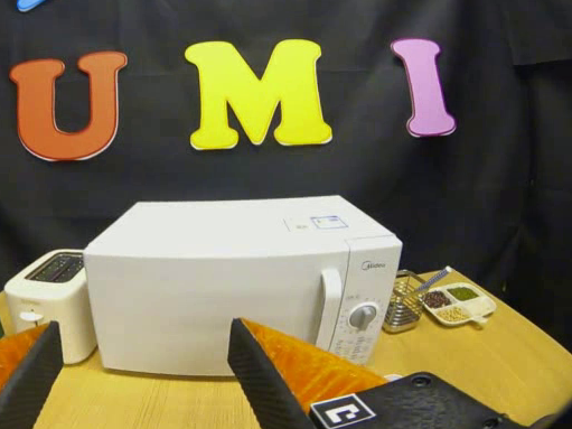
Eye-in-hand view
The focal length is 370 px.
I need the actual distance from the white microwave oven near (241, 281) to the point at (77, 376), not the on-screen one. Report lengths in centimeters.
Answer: roughly 29.1 cm
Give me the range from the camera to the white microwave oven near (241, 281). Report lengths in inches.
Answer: About 15.6 in.
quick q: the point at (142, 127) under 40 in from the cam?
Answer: yes
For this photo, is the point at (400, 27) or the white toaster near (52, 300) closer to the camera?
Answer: The white toaster near (52, 300) is closer.
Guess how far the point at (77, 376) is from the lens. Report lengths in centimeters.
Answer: The depth is 40.2 cm.
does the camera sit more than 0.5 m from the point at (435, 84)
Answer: yes
